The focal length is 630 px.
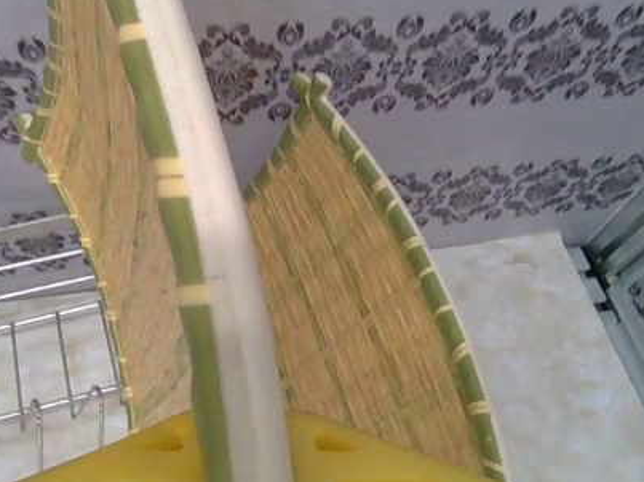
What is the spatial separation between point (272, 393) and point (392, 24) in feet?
0.889

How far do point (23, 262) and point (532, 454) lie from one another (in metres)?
0.364

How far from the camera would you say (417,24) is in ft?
1.011

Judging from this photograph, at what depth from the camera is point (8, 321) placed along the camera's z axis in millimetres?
427

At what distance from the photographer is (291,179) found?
0.355 metres

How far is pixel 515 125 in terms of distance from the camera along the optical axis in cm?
40.1

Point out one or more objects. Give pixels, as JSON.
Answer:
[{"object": "woven plate", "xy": [96, 184]}]

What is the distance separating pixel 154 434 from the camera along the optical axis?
3.18 inches

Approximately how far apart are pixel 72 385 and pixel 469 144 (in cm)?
30.7

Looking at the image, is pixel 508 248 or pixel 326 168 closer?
pixel 326 168

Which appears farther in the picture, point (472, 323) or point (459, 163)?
point (472, 323)

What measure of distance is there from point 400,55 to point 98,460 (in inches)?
11.25

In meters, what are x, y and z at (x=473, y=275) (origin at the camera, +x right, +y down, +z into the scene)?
(0.118, 0.026, 0.514)

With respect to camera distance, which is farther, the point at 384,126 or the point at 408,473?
the point at 384,126

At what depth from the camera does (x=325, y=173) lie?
334 millimetres

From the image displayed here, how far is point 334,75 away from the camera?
0.326m

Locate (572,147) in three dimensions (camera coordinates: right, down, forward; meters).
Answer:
(0.167, -0.063, 0.438)

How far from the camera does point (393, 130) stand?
1.240 feet
